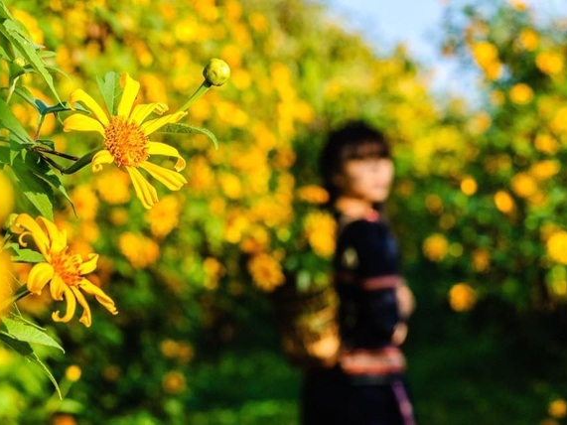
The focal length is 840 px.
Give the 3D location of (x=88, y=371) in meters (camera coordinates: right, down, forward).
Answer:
(-0.59, 0.48, 2.56)

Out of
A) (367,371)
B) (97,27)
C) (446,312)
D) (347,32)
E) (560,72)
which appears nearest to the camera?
(97,27)

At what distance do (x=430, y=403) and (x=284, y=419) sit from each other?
882 mm

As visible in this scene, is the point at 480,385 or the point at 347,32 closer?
the point at 480,385

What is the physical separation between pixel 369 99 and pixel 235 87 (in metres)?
2.38

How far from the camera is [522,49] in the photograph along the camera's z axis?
4331mm

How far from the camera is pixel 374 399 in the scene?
93.4 inches

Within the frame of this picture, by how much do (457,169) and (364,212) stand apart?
254 centimetres

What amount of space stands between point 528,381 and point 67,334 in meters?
3.54

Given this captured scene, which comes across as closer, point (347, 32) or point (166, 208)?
point (166, 208)

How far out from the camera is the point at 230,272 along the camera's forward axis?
163 inches

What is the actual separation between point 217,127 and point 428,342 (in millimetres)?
4206

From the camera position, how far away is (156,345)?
10.8 ft

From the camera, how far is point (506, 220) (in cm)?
406

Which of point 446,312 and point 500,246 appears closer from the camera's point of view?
point 500,246

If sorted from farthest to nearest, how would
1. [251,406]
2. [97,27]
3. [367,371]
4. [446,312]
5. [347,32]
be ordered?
[347,32], [446,312], [251,406], [367,371], [97,27]

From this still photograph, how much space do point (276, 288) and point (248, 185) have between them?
1.57 ft

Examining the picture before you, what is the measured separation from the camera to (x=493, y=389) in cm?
527

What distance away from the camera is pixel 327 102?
16.3ft

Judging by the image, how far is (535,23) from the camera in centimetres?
432

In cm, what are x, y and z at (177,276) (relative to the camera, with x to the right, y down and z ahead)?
(-40, 24, 320)

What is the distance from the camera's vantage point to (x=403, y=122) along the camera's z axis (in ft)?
17.5

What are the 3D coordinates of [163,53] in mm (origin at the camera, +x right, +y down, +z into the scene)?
(-322, -428, 2261)
